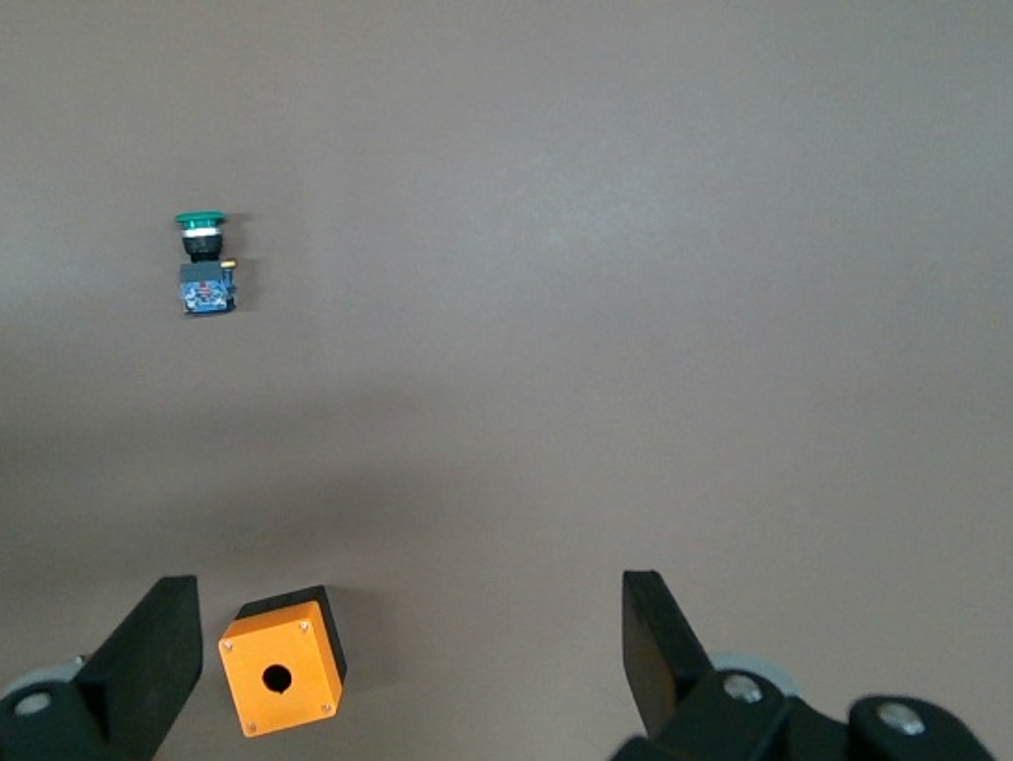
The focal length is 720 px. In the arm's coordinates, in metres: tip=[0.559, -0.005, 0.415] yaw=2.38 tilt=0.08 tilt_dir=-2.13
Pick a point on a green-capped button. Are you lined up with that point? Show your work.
Green-capped button: pixel (201, 262)
Spot straight below the gripper: (450, 377)
Gap right in the image ≈ -0.190 m
Gap up in the image ≈ 0.096 m
Image right, in the arm's axes = (cos(yaw), sin(yaw)) = (cos(2.38), sin(2.38)) = (-0.724, 0.690)
Image up, in the arm's axes = (-sin(yaw), cos(yaw)) = (-0.690, -0.724)
Move = gap right × image right + gap up × image up = -0.190 × (-0.724, 0.690) + 0.096 × (-0.690, -0.724) = (0.071, -0.201) m
Goal = tip + move = (0.559, -0.005) + (0.071, -0.201) = (0.630, -0.206) m
Distance to move = √(0.071² + (-0.201)²) = 0.213 m
Lined up (within 0.02 m)? 0.213 ≥ 0.02, so no
